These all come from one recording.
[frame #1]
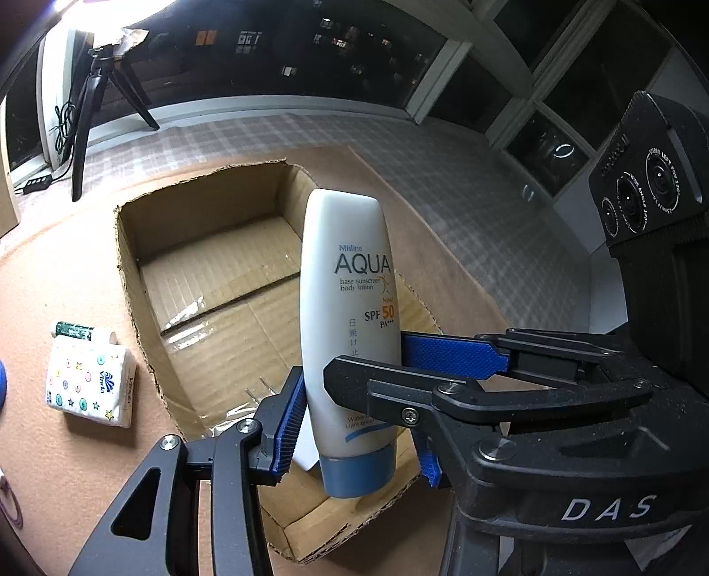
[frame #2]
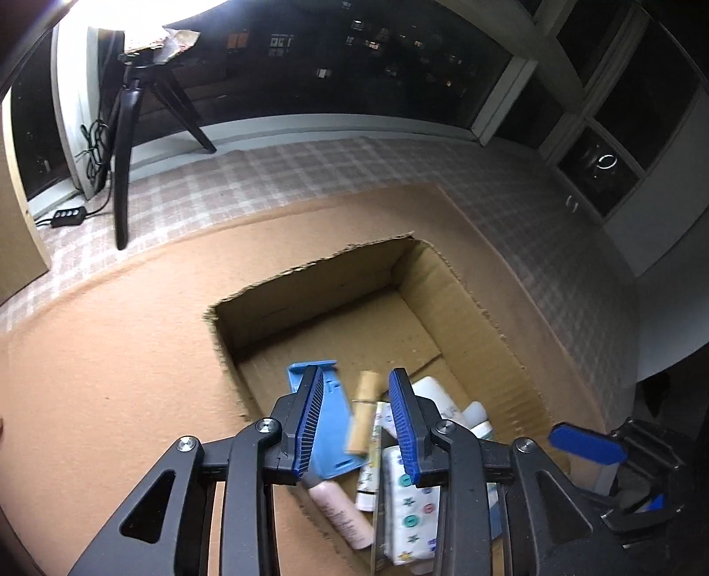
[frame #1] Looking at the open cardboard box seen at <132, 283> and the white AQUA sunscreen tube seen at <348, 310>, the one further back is the open cardboard box.
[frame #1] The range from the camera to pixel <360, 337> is 105 millimetres.
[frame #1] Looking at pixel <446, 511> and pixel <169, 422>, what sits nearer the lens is pixel <169, 422>.
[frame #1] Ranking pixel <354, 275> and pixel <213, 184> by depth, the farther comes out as pixel <213, 184>.
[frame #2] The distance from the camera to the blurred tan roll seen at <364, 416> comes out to 171 millimetres.
